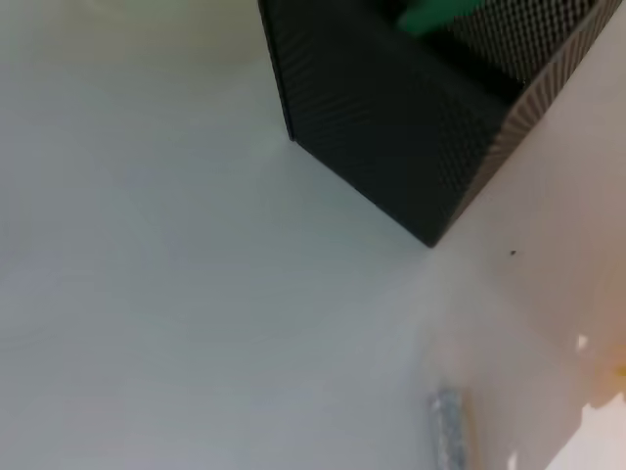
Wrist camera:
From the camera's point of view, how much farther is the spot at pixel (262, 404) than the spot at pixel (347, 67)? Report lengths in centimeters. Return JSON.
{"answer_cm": 6.0}
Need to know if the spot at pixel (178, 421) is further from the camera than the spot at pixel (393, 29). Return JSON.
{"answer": true}
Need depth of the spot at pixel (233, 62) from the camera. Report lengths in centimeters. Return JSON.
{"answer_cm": 24.0}
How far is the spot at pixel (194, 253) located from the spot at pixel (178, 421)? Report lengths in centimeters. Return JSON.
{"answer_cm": 5.9}
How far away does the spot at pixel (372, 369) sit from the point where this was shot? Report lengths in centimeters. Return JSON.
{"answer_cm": 20.6}
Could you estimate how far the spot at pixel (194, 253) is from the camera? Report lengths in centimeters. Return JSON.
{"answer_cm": 22.0}
